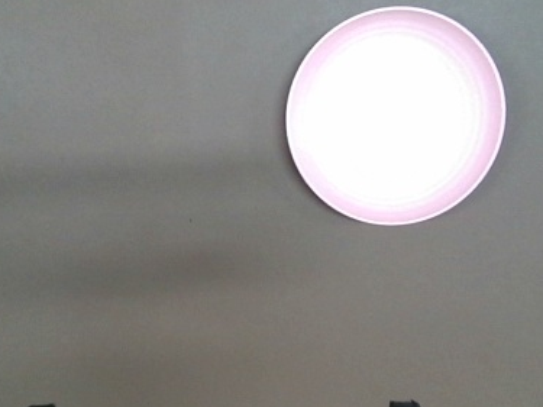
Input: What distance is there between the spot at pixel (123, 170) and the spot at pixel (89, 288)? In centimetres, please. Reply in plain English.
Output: Measured in 3D, the distance from the spot at pixel (123, 170) to the spot at pixel (89, 288) is 13.3 cm.
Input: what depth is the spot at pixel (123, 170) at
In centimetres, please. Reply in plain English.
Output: The distance between the camera and the spot at pixel (123, 170) comes out to 55.4 cm.
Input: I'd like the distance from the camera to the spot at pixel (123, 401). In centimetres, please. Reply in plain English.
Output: The distance between the camera and the spot at pixel (123, 401) comes out to 60.7 cm.
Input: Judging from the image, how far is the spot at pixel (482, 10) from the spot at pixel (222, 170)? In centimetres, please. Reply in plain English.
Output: From the spot at pixel (482, 10) to the spot at pixel (222, 170) it is 28.0 cm.
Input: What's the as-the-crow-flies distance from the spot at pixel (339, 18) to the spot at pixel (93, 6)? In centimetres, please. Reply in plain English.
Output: The spot at pixel (339, 18) and the spot at pixel (93, 6) sit about 23.0 cm from each other.
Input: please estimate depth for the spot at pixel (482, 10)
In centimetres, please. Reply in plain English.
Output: The spot at pixel (482, 10) sits 50.7 cm from the camera.
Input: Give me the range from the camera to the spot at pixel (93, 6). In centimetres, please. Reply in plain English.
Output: From the viewpoint of this photo, the spot at pixel (93, 6) is 52.3 cm away.
